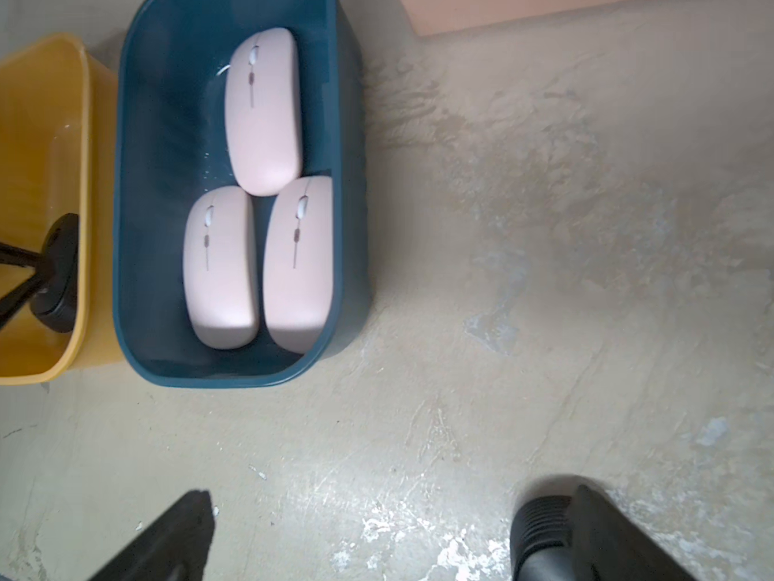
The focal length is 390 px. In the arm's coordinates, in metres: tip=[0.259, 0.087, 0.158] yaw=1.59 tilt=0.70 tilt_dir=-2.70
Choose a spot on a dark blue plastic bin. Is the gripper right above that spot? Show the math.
Dark blue plastic bin: pixel (142, 138)
Where the gripper would land: (471, 436)
Error right in the picture: about -0.214 m
Error up in the picture: about 0.182 m
Picture right, in the arm's axes = (cos(yaw), sin(yaw)) = (cos(1.59), sin(1.59)) = (-0.019, 1.000)
Picture up, in the arm's axes = (-sin(yaw), cos(yaw)) = (-1.000, -0.019)
Move = error right * picture right + error up * picture up = -0.214 * (-0.019, 1.000) + 0.182 * (-1.000, -0.019) = (-0.178, -0.217) m
New position = tip + move = (0.259, 0.087) + (-0.178, -0.217) = (0.081, -0.130) m
Distance to move = sqrt((-0.178)^2 + (-0.217)^2) = 0.281 m
Lined up (within 0.02 m)? 0.281 >= 0.02, so no
